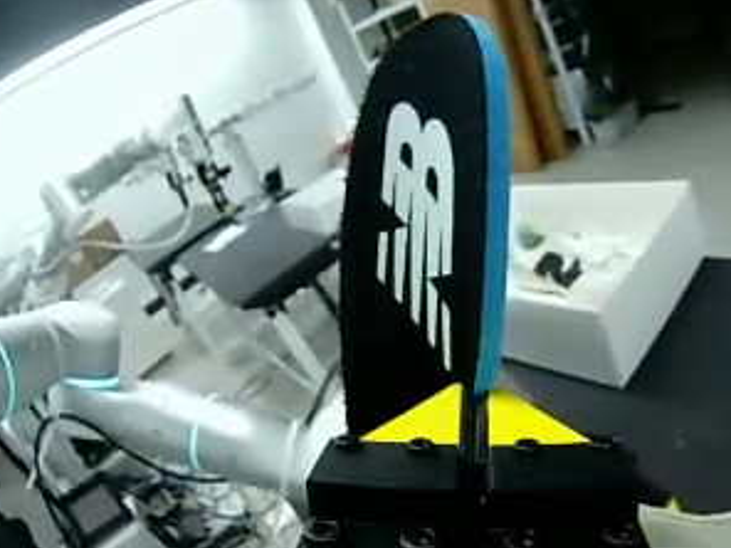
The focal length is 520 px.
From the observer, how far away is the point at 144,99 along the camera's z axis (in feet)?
13.994

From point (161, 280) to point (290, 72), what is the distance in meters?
2.819

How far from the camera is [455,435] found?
9.6cm

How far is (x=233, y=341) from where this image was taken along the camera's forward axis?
338.9 cm

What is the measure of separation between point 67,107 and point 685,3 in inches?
198.17

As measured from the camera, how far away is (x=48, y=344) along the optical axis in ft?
1.695

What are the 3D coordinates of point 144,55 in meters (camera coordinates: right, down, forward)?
(-2.114, -1.869, 4.199)

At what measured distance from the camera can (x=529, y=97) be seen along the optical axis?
334.6cm

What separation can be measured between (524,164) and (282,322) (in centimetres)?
242.5

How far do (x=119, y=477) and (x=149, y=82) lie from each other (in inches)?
137.48

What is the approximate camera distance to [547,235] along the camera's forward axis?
0.903 metres

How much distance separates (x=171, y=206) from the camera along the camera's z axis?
417.4 centimetres

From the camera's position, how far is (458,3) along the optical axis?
331.9cm

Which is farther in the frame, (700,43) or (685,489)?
(700,43)

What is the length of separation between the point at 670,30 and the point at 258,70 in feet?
12.034

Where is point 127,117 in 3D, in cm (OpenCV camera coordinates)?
(-219.6, -129.2, 421.1)

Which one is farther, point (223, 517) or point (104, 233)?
point (104, 233)

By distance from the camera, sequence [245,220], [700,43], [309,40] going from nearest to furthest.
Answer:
[245,220] → [700,43] → [309,40]

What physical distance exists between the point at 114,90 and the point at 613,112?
4.158 m

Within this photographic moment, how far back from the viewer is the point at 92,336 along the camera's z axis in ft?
1.904

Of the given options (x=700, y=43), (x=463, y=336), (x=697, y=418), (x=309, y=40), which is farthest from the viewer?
(x=309, y=40)

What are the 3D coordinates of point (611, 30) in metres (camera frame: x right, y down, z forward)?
(1.761, -1.781, 3.229)

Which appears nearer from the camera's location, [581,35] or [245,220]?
[245,220]
